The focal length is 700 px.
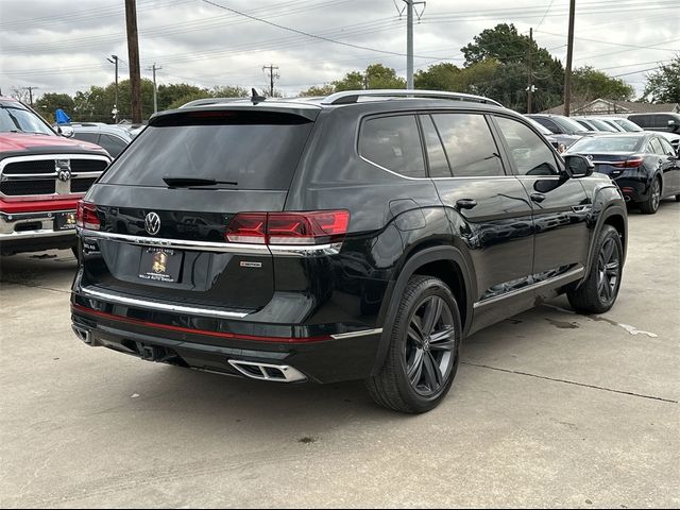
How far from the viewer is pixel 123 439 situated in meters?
3.72

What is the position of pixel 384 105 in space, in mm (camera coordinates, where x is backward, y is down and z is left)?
(-4031, -855, -252)

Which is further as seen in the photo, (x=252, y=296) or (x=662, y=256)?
(x=662, y=256)

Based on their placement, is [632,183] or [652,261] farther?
[632,183]

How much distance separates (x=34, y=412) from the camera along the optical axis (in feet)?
13.5

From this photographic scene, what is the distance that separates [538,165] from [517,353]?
4.61ft

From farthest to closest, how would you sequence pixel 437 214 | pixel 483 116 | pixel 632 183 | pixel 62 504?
pixel 632 183
pixel 483 116
pixel 437 214
pixel 62 504

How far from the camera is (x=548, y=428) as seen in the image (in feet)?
12.5

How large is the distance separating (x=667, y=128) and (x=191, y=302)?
30842mm

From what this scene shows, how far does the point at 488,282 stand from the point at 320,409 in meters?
1.34

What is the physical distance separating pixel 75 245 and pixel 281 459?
5252 millimetres

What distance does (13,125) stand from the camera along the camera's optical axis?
8.50 m

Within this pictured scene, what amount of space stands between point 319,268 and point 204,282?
0.60 metres

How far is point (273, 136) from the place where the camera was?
361cm

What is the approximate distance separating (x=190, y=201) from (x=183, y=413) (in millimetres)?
1316

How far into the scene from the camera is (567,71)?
38.6m

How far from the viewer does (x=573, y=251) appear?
5539mm

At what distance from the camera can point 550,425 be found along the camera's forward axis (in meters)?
3.86

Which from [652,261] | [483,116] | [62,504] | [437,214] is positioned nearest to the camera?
[62,504]

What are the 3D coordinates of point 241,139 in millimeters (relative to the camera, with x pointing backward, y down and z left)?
(-3674, -601, 513)

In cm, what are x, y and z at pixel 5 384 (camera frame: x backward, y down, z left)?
(-458, 84, 217)

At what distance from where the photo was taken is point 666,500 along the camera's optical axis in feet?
10.2
